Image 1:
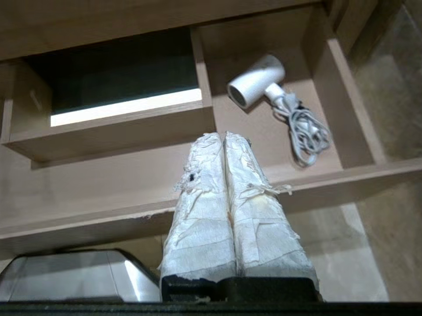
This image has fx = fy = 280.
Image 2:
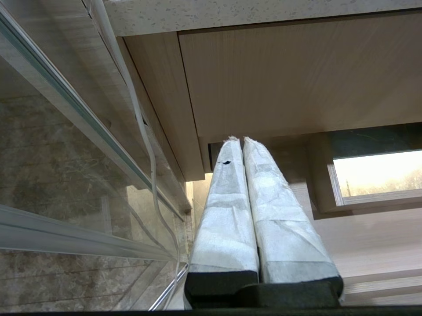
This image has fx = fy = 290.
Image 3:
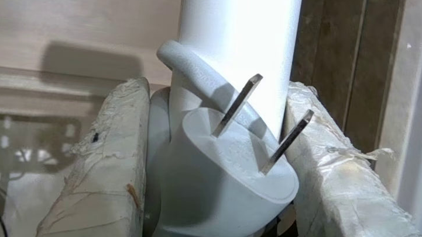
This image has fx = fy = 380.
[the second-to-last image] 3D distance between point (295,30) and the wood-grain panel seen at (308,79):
0.11 meters
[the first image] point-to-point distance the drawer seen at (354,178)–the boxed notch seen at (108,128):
0.42 meters
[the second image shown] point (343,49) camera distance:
0.36 meters
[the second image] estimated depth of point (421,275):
0.61 meters
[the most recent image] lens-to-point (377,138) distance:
0.46 meters
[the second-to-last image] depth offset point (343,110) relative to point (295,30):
0.20 meters
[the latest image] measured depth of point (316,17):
0.57 meters
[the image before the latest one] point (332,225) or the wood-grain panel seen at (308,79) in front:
The wood-grain panel seen at (308,79)
